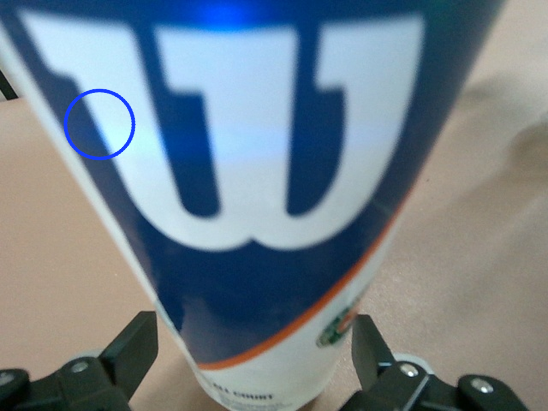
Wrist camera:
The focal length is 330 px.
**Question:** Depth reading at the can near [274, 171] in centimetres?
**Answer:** 6.5 cm

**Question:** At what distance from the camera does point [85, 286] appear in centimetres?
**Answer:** 22.1 cm

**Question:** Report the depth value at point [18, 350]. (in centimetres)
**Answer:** 19.3 cm

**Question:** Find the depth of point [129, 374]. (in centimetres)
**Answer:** 12.4 cm

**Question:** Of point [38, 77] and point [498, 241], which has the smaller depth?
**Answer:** point [38, 77]

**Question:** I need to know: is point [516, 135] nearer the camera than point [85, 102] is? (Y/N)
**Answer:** N

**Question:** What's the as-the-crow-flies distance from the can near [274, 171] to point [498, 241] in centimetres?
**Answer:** 24.8 cm

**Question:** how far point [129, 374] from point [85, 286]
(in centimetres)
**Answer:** 12.1 cm

